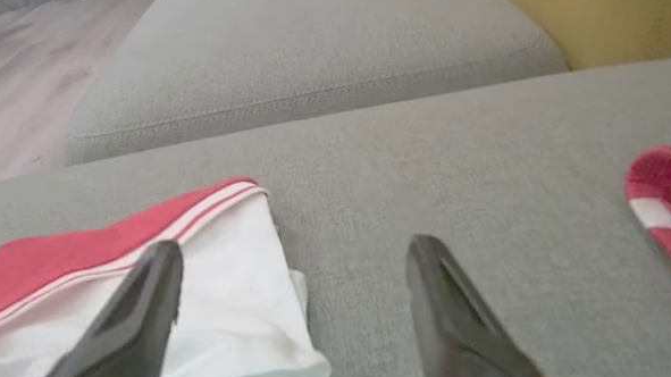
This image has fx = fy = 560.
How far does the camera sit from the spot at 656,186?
~24.9 centimeters

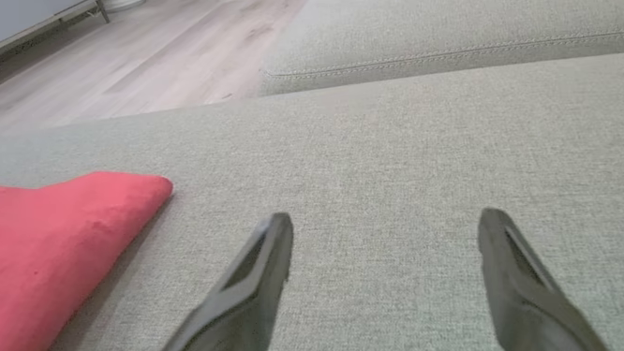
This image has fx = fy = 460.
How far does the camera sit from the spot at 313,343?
~17.9 centimeters

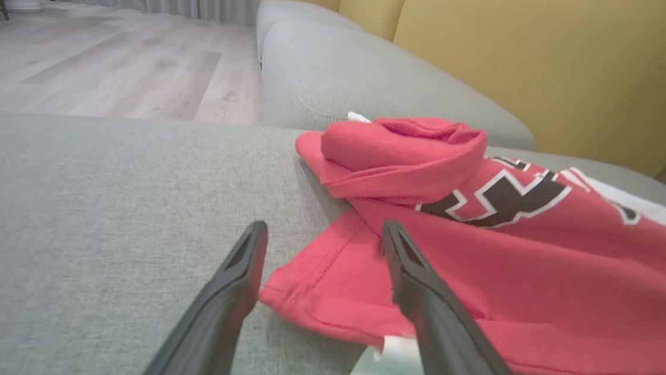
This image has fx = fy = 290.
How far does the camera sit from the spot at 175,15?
~287.6 centimeters

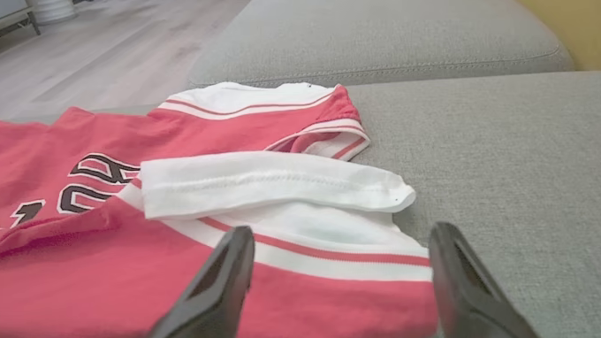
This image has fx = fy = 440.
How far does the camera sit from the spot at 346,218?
~19.7 centimeters

